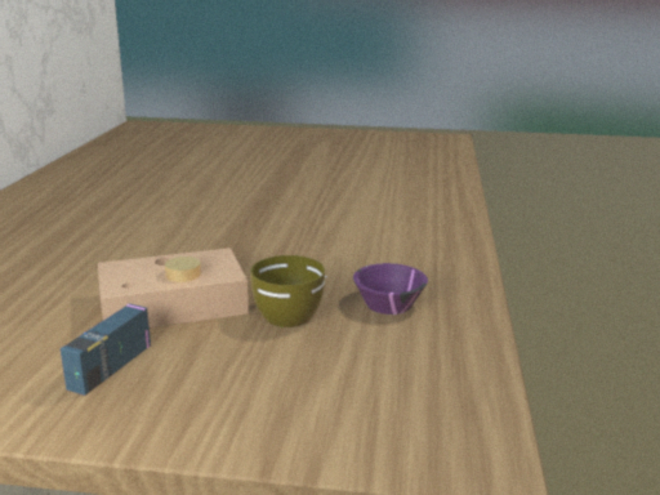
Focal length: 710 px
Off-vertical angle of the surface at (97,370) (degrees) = 0 degrees
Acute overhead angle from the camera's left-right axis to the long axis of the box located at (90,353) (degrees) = 67 degrees
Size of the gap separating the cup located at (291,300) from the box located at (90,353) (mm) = 103 mm
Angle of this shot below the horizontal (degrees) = 23 degrees
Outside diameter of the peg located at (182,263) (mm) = 35 mm
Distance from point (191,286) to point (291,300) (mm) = 102 mm
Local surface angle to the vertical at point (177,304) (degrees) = 0 degrees
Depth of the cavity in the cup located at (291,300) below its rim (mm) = 49 mm
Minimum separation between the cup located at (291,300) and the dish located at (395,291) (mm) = 34 mm
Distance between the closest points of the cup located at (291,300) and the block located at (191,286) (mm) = 5 mm
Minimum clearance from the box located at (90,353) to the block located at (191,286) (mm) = 23 mm
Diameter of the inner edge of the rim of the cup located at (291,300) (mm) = 70 mm
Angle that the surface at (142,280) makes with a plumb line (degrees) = 90 degrees
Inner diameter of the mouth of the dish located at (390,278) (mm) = 68 mm
